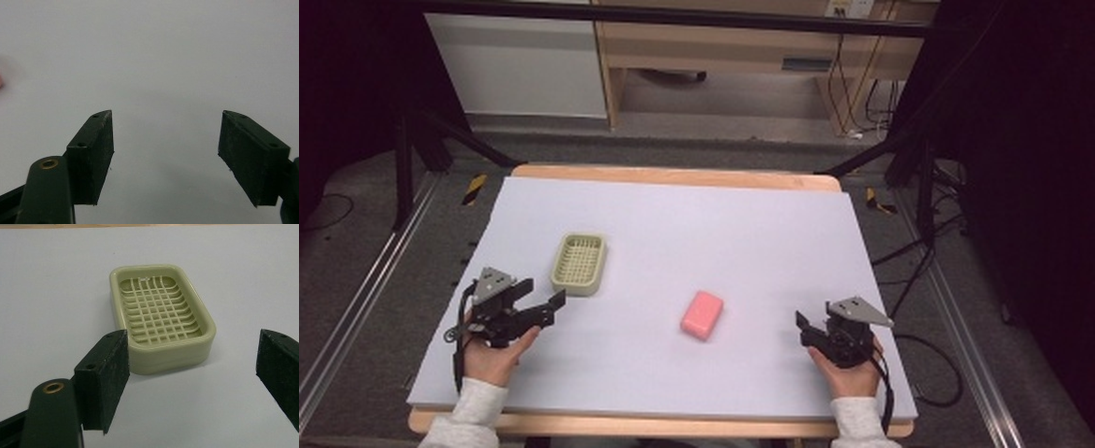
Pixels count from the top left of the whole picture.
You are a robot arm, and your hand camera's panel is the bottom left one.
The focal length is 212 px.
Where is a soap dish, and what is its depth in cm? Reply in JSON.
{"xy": [161, 315], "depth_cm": 21.7}
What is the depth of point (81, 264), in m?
0.286
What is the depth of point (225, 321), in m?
0.245
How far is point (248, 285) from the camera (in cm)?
29.9
